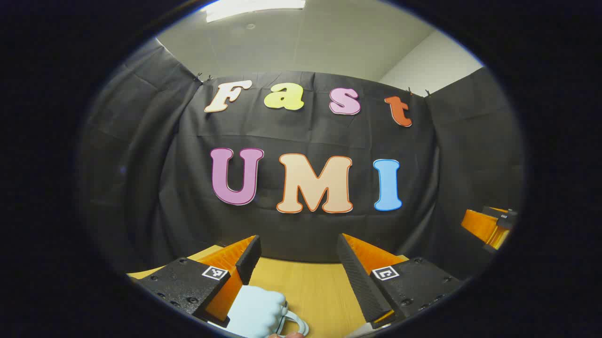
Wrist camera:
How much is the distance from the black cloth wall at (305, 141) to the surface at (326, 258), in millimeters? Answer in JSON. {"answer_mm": 668}
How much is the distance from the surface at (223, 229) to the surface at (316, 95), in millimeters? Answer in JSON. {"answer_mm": 963}
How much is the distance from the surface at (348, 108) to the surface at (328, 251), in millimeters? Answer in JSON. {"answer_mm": 860}
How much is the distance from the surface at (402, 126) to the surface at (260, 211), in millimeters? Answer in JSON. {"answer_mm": 956}
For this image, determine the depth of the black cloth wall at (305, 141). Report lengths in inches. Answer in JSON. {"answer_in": 27.2}
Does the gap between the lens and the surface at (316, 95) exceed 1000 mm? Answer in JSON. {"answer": false}
